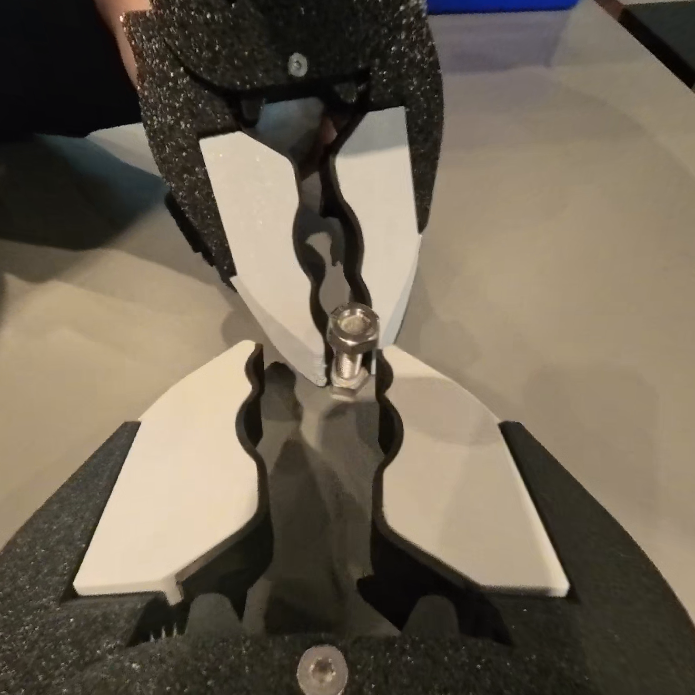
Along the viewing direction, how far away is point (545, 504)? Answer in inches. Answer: About 2.9 in
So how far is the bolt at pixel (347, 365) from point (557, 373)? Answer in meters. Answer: About 0.095 m
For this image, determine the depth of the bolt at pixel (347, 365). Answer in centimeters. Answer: About 15.8 cm
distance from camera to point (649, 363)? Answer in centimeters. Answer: About 19.5 cm
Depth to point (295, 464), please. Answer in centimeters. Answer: About 15.5 cm
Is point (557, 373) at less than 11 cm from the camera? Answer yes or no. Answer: No
